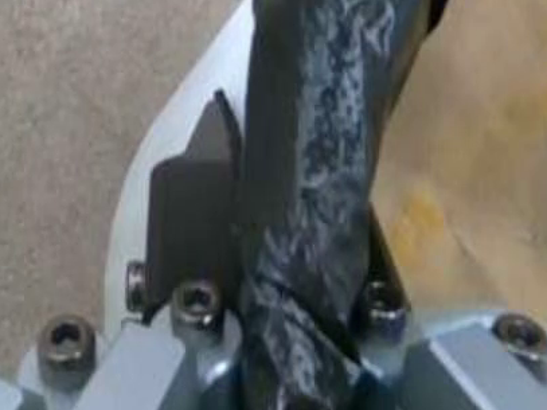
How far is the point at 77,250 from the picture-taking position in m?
0.41

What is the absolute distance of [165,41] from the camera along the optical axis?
18.77 inches

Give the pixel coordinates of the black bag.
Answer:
(333, 69)

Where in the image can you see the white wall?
[165, 127]

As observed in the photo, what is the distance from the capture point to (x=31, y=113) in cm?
41.0

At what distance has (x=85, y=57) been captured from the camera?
43.9 centimetres

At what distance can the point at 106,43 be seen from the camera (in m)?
0.45

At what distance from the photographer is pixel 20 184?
399 millimetres
